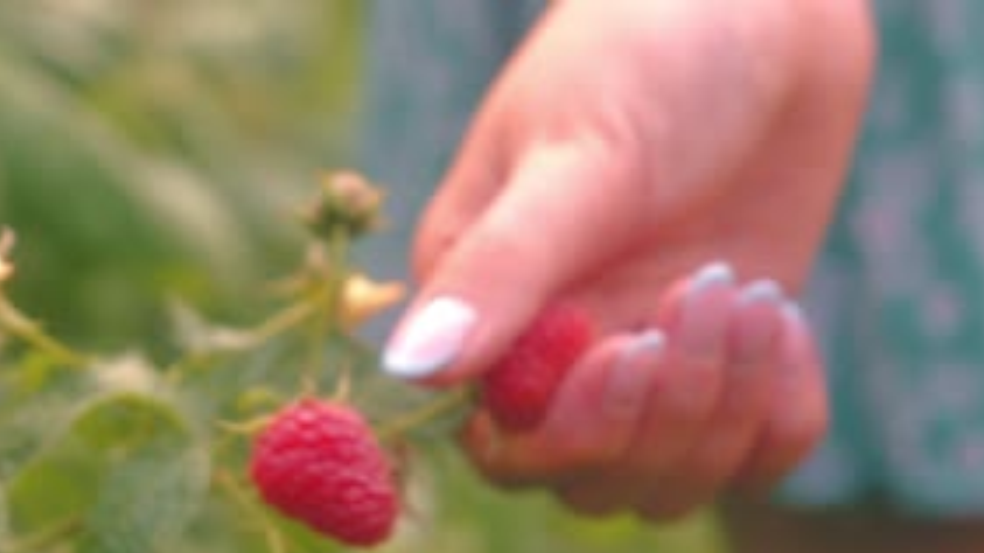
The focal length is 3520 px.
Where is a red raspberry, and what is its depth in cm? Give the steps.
Position in the image: (327, 470)
Edge pixels: (271, 421), (390, 530)
Size in pixels = sqrt((390 - 271)^2 + (530 - 421)^2) = 161 px
Physical size ≈ 2.2 cm
Distance from the camera = focal length * physical size / size in pixels = 3520 * 2.2 / 161 = 48.1 cm
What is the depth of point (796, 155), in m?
0.63
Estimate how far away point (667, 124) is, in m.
0.59
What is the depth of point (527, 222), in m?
0.54
